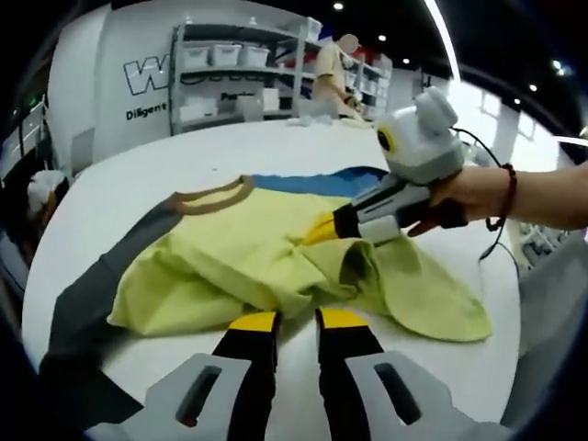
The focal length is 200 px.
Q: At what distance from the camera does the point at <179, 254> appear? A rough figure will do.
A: 120 mm
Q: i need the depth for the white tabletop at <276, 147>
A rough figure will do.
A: 523 mm
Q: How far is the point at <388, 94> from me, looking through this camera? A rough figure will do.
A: 3875 mm
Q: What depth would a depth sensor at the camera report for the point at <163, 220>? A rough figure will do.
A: 209 mm
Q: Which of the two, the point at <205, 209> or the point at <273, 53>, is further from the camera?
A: the point at <273, 53>
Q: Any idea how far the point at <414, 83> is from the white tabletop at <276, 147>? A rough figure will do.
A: 2031 mm
